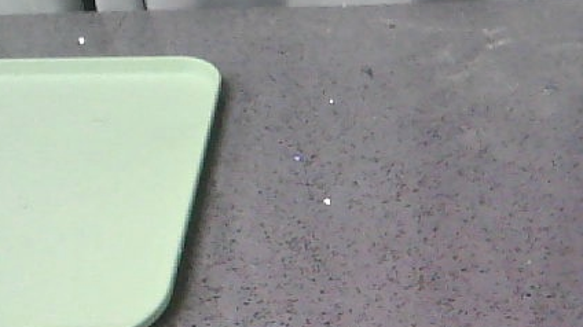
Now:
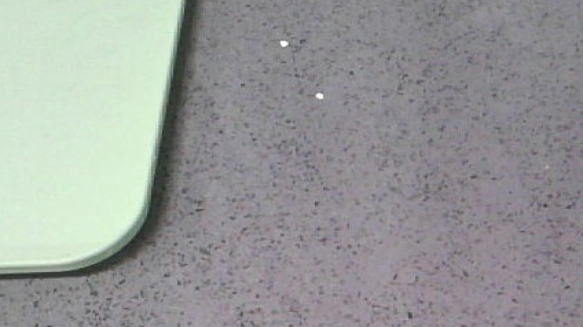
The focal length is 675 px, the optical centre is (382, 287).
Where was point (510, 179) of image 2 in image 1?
[496, 272]
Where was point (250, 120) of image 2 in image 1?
[265, 221]
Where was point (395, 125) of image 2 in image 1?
[394, 226]
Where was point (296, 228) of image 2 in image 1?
[303, 313]
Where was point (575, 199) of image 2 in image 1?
[555, 290]
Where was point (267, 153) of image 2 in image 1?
[279, 248]
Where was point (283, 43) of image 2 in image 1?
[297, 158]
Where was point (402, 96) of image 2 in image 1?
[400, 202]
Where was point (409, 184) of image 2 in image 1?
[405, 276]
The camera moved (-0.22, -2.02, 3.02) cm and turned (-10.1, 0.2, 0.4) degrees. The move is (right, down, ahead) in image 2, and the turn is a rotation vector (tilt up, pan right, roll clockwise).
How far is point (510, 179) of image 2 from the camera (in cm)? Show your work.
Same point in image 1: (496, 272)
Lens distortion: small
Corrected for the turn = (496, 272) rotated by (10.1, -0.2, -0.4) degrees = (495, 150)
Parallax in y = 150 - 179 = -29 px
Pixels from centre = 150 - 287 = -137 px
Depth = (focal length * move down - pixels from centre * move ahead) / parallax = (675 * (-2.02) - (-137) * 3.02) / (-29) = (-1363.5 - (-413.74)) / (-29) = -949.76 / (-29) = 32.8 cm
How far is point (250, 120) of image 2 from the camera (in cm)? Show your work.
Same point in image 1: (265, 221)
Lens distortion: small
Corrected for the turn = (265, 221) rotated by (10.1, -0.2, -0.4) degrees = (258, 98)
Parallax in y = 98 - 120 = -22 px
Pixels from centre = 98 - 287 = -189 px
Depth = (focal length * move down - pixels from centre * move ahead) / parallax = (675 * (-2.02) - (-189) * 3.02) / (-22) = (-1363.5 - (-570.78)) / (-22) = -792.72 / (-22) = 36.0 cm
